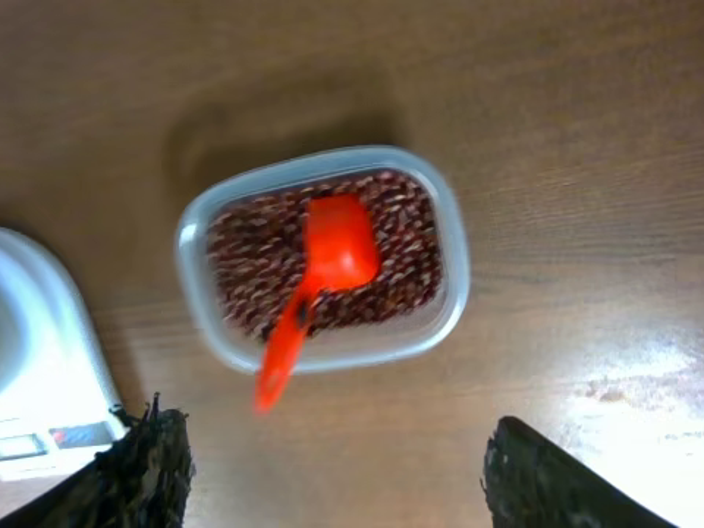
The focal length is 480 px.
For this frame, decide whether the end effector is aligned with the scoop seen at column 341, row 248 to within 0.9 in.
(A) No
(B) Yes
A
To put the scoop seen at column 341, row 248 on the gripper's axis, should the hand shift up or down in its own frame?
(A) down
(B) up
A
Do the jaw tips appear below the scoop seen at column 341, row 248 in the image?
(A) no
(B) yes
B
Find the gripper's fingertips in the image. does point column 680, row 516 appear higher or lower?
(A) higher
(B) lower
B
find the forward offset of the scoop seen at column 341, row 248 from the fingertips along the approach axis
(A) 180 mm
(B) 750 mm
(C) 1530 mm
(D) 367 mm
A
